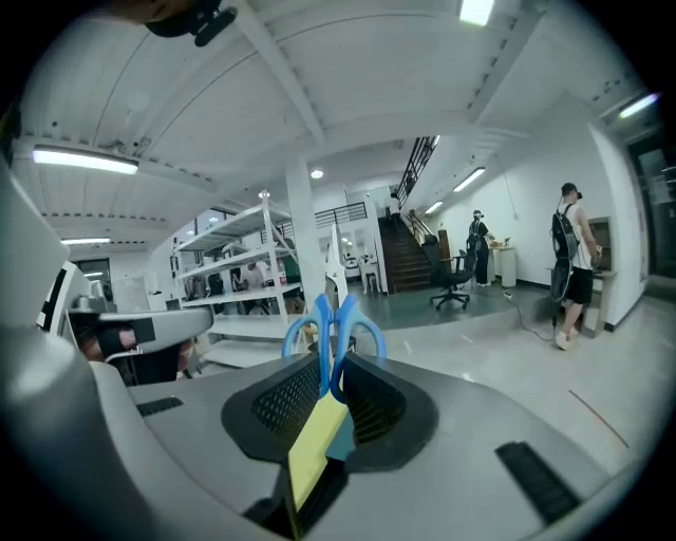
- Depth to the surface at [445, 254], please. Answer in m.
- about 2.800 metres
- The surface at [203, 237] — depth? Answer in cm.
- about 155.1 centimetres
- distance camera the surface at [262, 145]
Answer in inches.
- about 60.2 inches
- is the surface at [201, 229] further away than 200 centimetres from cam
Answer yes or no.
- yes
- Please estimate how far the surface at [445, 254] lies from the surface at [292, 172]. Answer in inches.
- about 119.6 inches
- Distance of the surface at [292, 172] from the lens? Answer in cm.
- about 168.4 centimetres
